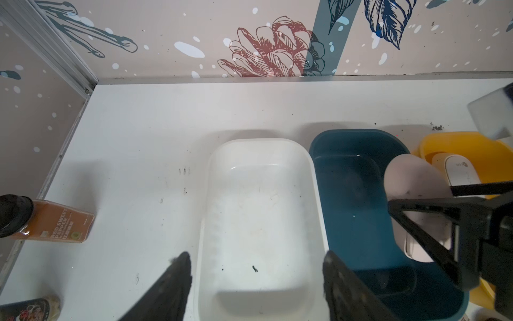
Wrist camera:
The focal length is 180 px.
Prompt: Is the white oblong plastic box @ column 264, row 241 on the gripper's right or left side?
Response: right

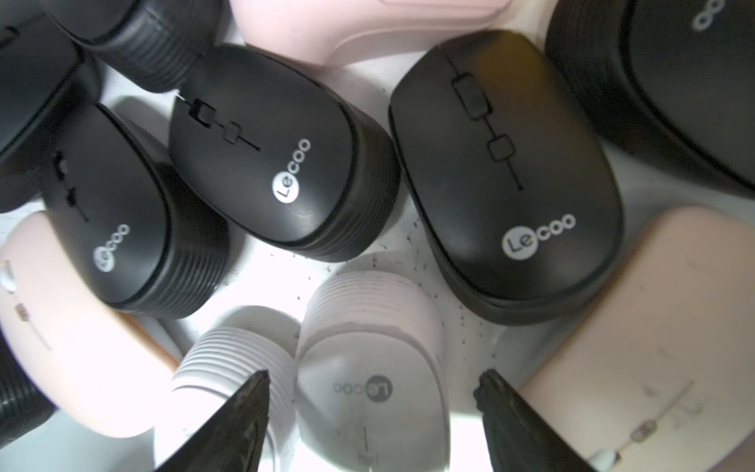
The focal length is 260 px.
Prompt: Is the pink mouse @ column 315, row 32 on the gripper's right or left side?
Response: left

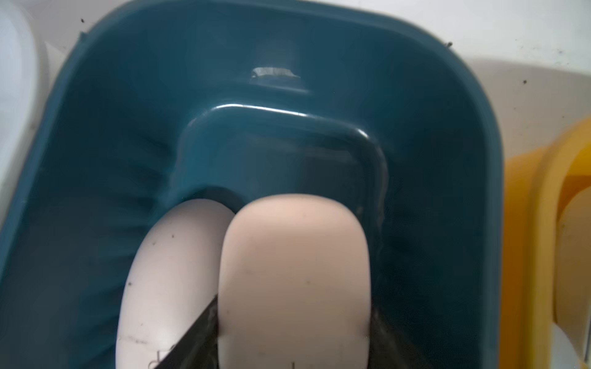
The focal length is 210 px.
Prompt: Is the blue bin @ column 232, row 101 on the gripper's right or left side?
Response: left

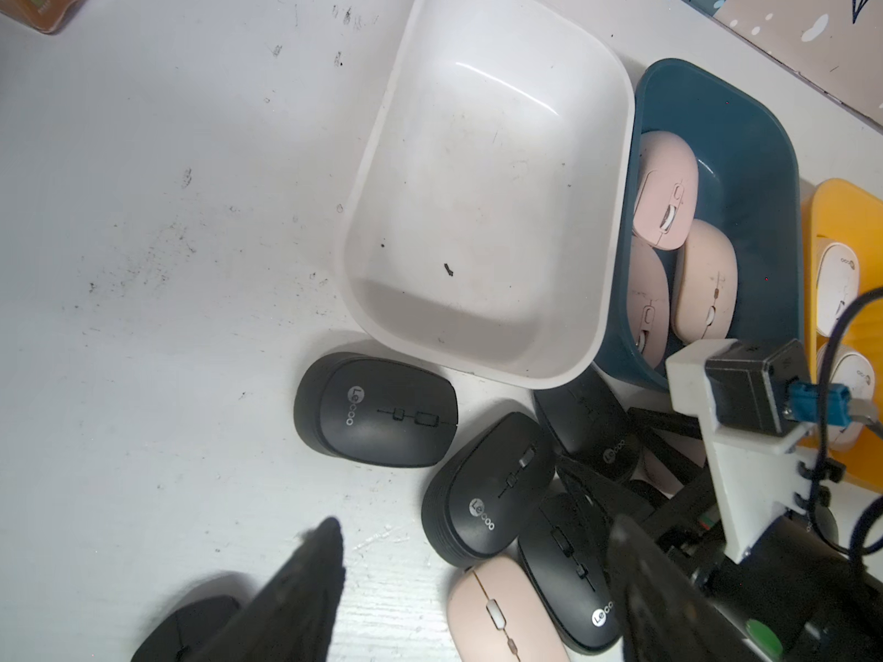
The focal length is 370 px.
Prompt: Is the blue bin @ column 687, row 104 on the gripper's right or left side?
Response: right

